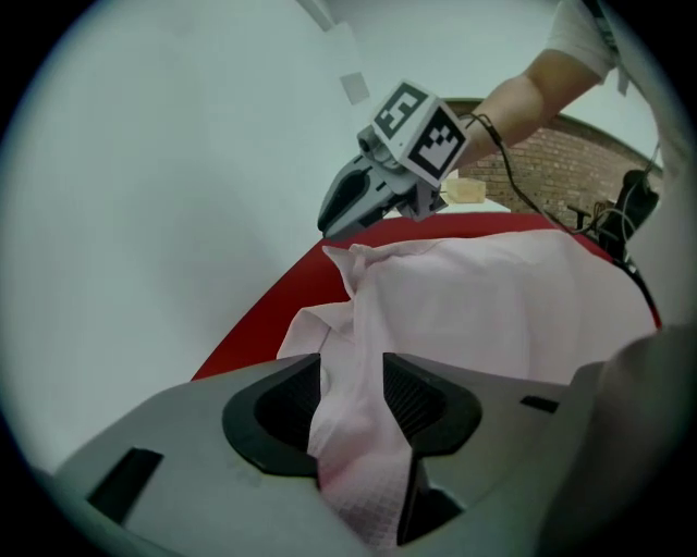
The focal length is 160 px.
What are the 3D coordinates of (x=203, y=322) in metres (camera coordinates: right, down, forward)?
(-0.224, 0.072, 0.193)

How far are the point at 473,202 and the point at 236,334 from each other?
0.812m

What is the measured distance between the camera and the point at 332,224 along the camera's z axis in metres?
0.192

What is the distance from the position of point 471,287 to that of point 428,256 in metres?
0.090

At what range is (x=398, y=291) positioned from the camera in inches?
8.19

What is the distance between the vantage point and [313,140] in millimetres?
475

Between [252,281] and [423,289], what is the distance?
0.295 meters

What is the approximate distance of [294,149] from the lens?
1.283ft

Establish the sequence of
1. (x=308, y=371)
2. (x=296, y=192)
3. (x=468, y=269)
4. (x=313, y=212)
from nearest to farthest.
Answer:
(x=308, y=371) → (x=468, y=269) → (x=296, y=192) → (x=313, y=212)

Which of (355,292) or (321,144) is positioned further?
(321,144)

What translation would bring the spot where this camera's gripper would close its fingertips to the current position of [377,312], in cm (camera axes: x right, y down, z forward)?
(2.2, -0.9, 7.7)

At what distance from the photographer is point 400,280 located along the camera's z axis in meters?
0.220

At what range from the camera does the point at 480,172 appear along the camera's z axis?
1.013 meters

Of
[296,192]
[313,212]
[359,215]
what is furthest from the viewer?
[313,212]

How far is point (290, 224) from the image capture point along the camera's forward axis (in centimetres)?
39.0

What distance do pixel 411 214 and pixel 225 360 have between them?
0.318 metres

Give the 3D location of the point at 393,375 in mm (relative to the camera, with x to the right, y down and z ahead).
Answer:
(23, 56, 82)

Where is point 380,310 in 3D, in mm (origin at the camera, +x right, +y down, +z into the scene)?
(34, 42, 189)

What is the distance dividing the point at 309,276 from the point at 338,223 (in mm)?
162

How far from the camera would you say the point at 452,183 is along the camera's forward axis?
56.7cm

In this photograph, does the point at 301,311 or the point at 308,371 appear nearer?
the point at 308,371

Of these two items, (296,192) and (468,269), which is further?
(296,192)

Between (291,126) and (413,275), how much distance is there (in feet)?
1.737

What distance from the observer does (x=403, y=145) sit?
108 millimetres

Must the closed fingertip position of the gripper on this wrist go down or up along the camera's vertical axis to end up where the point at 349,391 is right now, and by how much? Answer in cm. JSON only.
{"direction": "down", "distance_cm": 5.1}

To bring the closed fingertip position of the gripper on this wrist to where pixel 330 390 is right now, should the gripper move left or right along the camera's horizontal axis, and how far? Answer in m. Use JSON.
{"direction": "left", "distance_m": 0.028}

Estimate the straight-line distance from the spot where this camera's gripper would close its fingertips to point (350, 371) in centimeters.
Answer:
5.4
